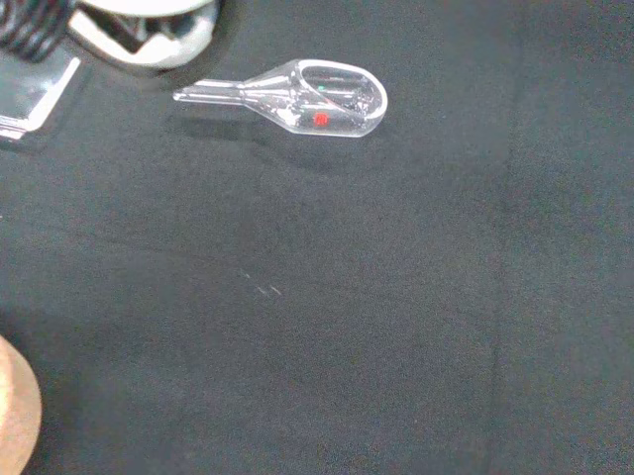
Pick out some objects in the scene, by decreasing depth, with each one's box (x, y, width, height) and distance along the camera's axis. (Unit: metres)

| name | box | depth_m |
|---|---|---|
| clear plastic tray | [0, 48, 80, 94] | 0.319 |
| clear glass funnel | [173, 59, 214, 79] | 0.312 |

